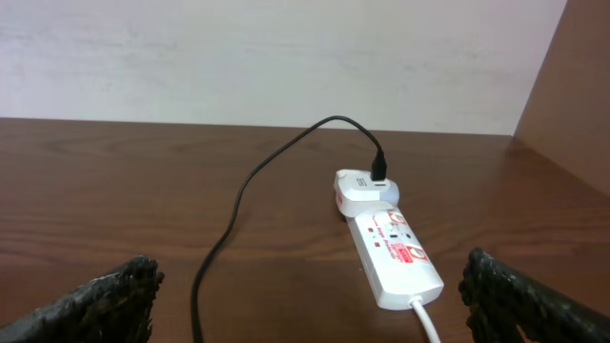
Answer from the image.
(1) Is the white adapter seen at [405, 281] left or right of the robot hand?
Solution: right
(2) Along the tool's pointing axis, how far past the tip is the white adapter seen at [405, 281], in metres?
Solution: 0.139 m
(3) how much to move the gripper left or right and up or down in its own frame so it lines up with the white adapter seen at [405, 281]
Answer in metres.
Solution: 0.092 m to the right; 0.134 m down
